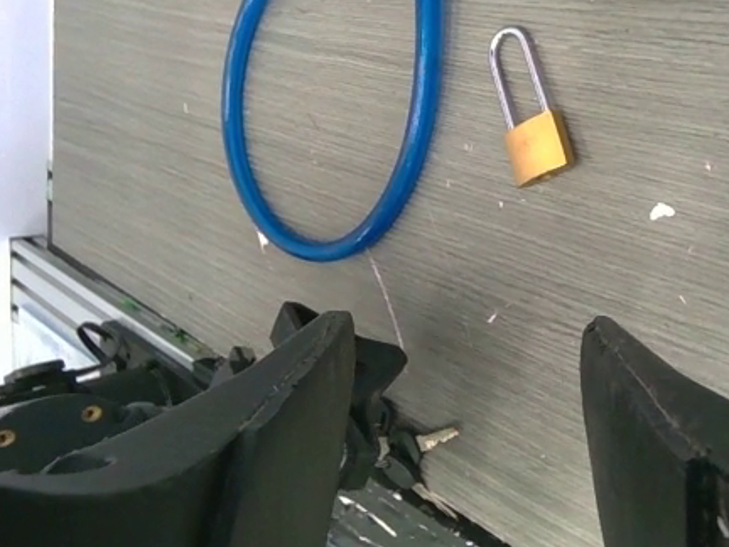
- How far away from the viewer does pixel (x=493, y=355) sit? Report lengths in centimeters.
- 36.7 cm
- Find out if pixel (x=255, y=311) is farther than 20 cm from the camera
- yes
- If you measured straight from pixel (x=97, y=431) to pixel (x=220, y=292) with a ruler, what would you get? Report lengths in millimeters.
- 324 mm
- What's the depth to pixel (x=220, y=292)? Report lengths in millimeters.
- 544 mm
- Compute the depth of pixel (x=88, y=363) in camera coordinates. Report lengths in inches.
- 28.2 in
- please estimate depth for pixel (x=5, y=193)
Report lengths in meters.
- 0.794 m
